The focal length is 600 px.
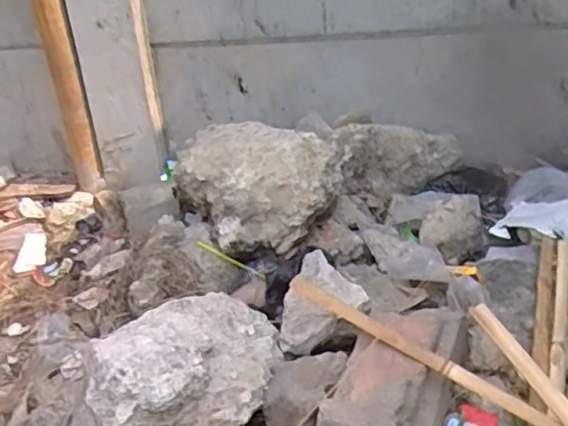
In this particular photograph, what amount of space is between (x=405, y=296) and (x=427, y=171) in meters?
0.463

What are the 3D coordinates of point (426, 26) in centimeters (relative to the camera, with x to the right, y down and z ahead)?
(33.9, -44.3, 143.1)

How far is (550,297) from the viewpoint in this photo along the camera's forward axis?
1098 millimetres

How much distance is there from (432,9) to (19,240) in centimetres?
114.9

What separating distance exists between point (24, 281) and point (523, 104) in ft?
4.105

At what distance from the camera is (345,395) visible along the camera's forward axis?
2.943ft

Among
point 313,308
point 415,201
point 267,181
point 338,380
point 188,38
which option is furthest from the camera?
point 188,38

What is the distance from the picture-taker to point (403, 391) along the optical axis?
85.1 centimetres

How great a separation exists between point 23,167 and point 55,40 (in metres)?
0.440

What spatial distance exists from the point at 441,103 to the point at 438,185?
0.203 metres

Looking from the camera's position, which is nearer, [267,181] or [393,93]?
[267,181]

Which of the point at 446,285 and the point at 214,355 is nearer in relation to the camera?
the point at 214,355

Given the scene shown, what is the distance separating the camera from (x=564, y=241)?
117.7 cm

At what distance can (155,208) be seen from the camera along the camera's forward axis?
1.466 m

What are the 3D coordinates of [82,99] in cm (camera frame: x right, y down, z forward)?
(-50.9, -28.6, 152.5)

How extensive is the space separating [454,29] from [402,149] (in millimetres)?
309

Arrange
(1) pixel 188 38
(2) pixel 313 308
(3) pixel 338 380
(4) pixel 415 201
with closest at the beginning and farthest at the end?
1. (3) pixel 338 380
2. (2) pixel 313 308
3. (4) pixel 415 201
4. (1) pixel 188 38

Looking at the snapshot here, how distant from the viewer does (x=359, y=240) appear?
1.317 metres

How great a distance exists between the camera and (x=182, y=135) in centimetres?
163.1

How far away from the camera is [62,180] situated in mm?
1673

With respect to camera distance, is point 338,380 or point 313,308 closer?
point 338,380

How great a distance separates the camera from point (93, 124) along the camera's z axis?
159.1 centimetres

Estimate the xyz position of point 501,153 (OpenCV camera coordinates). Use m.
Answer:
(0.551, -0.151, 1.527)
